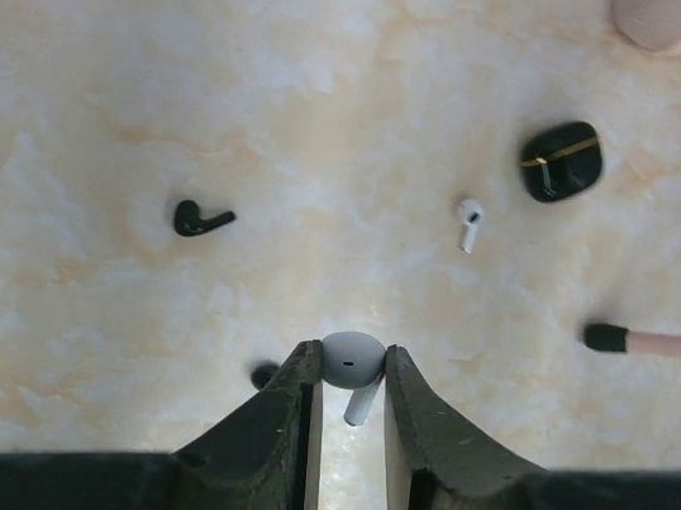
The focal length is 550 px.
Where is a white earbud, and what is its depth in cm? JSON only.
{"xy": [470, 210], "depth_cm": 32.0}
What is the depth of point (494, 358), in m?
0.353
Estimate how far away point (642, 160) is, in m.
0.373
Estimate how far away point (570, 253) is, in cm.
36.2
